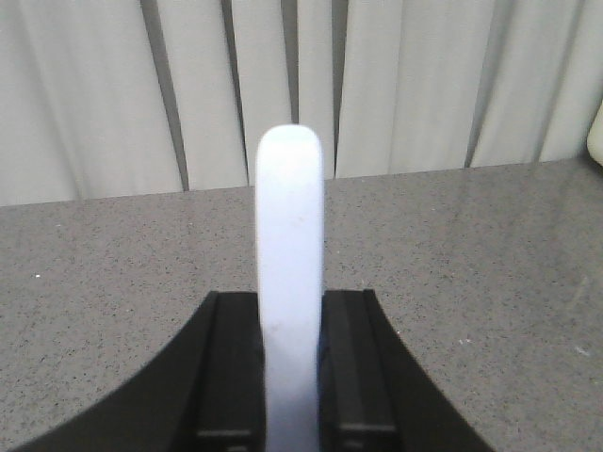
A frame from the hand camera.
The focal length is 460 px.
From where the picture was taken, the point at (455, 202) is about 0.704 metres away.
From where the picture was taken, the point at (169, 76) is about 0.649 metres away.
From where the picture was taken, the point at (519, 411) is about 0.426 metres away.
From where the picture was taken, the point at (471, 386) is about 0.446 metres away.
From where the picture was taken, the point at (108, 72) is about 0.635 metres away.
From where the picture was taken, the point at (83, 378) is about 0.459 metres away.
